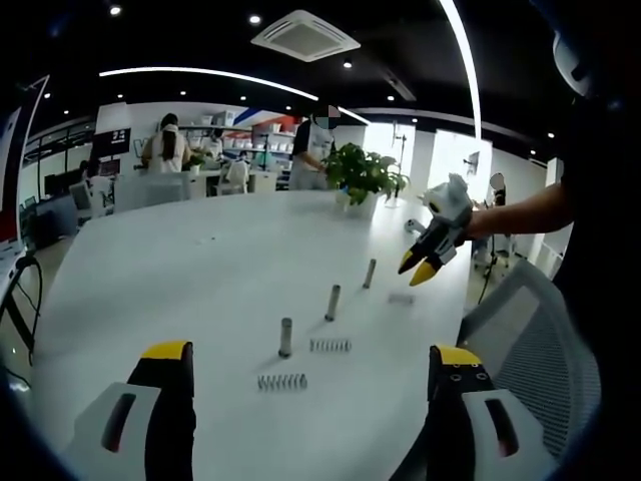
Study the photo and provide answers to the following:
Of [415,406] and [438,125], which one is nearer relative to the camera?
[415,406]

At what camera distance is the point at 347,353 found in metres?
0.248

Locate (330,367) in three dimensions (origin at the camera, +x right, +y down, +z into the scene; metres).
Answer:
(0.016, 0.143, 0.225)

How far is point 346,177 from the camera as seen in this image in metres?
0.881

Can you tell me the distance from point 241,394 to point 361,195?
2.724ft

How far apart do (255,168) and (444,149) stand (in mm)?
4354

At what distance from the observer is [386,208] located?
4.185 ft

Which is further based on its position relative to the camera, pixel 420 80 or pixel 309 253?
pixel 420 80

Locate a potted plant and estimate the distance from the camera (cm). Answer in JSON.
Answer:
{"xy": [362, 173], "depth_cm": 84.1}

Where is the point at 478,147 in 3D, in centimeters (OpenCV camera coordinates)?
(376.3, -233.8, 344.4)

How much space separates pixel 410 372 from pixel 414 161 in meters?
5.549

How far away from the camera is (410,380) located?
206mm

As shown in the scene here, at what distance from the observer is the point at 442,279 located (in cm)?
46.8

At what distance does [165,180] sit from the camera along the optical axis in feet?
2.824

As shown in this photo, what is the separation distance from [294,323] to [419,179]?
547.2 centimetres

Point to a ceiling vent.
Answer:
(305, 34)

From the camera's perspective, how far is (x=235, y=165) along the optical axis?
2.443 metres

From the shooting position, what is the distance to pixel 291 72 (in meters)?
3.396

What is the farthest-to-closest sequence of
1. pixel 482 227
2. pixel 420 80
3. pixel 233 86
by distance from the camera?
1. pixel 233 86
2. pixel 420 80
3. pixel 482 227
